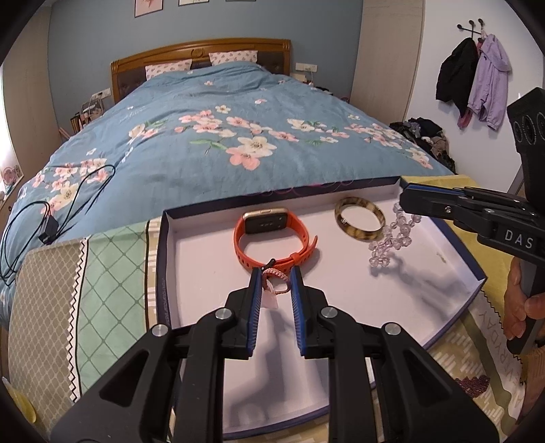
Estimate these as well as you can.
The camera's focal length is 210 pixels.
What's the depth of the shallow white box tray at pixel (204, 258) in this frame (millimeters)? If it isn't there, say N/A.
178

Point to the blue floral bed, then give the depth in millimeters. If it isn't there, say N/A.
(221, 136), 474 millimetres

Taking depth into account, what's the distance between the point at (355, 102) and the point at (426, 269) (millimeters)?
2586

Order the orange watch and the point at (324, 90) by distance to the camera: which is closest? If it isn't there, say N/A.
orange watch

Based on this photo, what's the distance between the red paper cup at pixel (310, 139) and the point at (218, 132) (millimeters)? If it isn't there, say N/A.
N/A

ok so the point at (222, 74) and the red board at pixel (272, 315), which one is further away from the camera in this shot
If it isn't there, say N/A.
N/A

